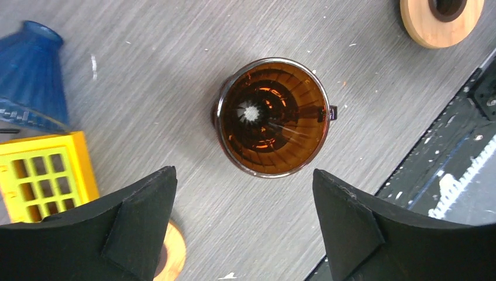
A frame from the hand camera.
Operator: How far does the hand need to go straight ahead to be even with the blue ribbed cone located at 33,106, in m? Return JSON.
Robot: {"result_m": 0.055}
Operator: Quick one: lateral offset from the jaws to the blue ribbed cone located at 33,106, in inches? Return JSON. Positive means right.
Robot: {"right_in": -6.1}
